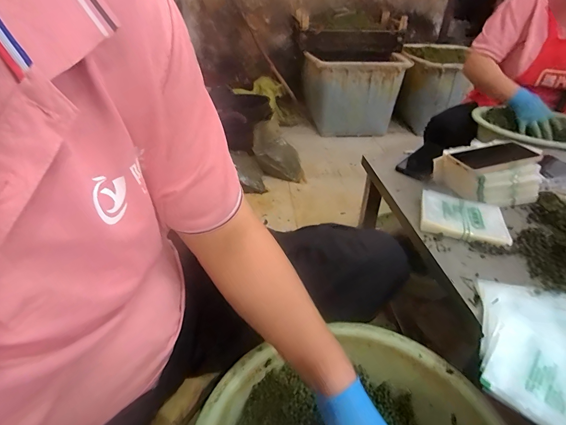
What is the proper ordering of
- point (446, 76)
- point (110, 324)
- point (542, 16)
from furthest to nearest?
point (446, 76), point (542, 16), point (110, 324)

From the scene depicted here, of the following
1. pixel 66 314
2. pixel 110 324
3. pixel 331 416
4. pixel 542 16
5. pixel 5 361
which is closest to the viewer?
pixel 5 361

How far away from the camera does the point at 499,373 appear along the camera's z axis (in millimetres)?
357

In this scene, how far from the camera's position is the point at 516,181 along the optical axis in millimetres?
641

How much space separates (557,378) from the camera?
341mm

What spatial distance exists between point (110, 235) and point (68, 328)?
0.235 ft

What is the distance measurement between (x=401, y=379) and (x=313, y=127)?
6.665 ft

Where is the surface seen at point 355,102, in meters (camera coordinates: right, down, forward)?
(0.485, -0.732, 2.154)

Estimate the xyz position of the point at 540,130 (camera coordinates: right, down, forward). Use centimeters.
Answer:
(82.1, -26.0, 102.6)

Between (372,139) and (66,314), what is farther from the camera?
(372,139)

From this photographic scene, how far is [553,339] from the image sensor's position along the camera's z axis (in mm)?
375

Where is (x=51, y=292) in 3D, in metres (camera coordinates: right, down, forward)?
(-0.146, 0.051, 0.204)

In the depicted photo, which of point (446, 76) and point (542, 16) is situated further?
point (446, 76)

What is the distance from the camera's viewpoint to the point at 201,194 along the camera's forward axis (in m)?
0.313

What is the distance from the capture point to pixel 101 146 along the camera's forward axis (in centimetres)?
20.9

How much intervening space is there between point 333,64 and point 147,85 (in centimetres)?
193.0

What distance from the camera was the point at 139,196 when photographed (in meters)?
0.245

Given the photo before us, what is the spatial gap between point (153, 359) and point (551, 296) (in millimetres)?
507

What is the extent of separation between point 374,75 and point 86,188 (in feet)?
7.012

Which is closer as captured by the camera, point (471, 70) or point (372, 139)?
point (471, 70)

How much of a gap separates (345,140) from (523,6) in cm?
122.5

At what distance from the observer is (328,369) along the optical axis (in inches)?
12.89

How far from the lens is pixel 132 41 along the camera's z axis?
205mm
